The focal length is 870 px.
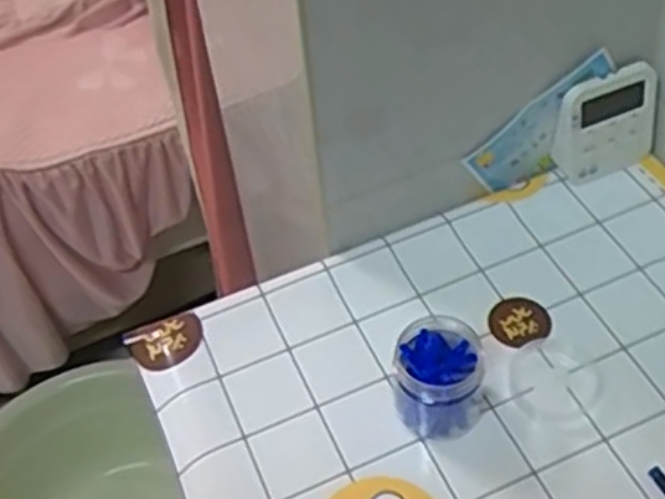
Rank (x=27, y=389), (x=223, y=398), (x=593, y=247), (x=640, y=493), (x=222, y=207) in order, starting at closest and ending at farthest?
(x=640, y=493)
(x=223, y=398)
(x=593, y=247)
(x=222, y=207)
(x=27, y=389)

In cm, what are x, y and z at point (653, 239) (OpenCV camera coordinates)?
(22.8, -0.7, 61.7)

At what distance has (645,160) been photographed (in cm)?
66.3

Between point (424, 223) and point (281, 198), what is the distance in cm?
64.8

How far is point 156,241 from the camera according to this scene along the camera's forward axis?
1.172m

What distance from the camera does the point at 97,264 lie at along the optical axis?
3.773ft

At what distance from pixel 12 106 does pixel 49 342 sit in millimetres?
368

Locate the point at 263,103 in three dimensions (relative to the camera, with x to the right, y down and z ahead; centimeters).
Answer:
(-9.2, -19.4, 114.9)

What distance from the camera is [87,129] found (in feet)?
3.576

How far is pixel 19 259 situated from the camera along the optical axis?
1.109 metres

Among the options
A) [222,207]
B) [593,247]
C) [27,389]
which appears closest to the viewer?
[593,247]

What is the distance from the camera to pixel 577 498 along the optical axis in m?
0.498

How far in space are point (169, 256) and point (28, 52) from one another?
13.45 inches

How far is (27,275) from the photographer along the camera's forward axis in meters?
1.143

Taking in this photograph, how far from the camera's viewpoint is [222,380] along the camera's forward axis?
0.559m

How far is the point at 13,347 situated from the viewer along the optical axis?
1235mm

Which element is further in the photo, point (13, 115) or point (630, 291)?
point (13, 115)

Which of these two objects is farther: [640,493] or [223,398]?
[223,398]

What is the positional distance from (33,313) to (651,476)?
3.047 ft

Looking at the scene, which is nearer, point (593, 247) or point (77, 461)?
point (593, 247)

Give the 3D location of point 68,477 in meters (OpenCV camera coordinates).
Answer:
(-0.381, 0.329, 1.259)

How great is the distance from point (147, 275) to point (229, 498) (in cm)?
73.8

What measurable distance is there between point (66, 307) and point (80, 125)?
0.279 metres
